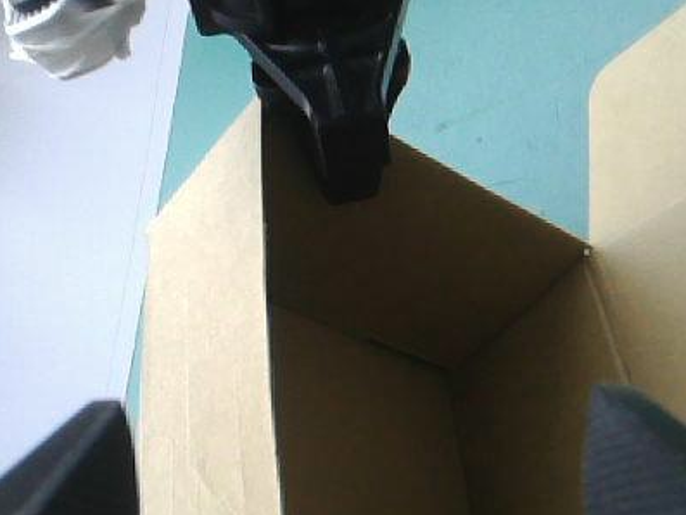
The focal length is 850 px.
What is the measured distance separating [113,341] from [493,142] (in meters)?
2.075

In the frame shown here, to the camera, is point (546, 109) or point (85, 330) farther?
point (85, 330)

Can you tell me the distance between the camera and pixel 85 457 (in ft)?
0.331

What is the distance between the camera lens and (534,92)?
45.1 centimetres

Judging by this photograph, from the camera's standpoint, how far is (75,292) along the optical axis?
2654 mm

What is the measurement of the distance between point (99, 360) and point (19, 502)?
2.416 meters

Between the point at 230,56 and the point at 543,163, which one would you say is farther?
the point at 230,56

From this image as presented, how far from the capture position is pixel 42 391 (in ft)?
8.509

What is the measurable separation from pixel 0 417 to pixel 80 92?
119.0cm

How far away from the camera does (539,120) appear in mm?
441

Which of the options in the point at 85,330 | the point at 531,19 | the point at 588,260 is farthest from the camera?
the point at 85,330

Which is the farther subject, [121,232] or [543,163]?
[121,232]

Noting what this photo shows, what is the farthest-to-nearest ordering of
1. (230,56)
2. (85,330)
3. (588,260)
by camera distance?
(85,330) > (230,56) > (588,260)

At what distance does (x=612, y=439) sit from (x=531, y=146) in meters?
0.349

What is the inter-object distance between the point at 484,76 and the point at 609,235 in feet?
0.540

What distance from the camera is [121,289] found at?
8.021 feet

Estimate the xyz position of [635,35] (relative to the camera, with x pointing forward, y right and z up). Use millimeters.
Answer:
(419, 144, 110)

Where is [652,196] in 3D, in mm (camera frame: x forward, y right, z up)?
(344, 125, 25)

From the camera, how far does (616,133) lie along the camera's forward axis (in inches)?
14.73

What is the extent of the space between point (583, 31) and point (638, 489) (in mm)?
382

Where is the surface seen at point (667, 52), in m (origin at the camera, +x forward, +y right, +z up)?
(0.368, 0.141, 0.089)

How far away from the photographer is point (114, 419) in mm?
110

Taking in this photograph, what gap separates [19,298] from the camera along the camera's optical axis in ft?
9.624
